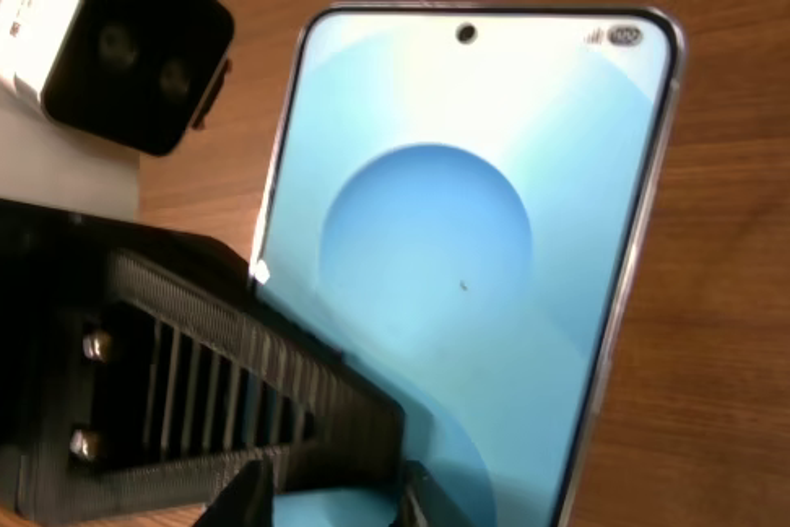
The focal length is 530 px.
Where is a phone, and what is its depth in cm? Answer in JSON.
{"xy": [477, 122], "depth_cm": 9.6}
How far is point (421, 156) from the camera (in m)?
0.10
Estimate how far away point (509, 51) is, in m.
0.10
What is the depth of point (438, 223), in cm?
9.9
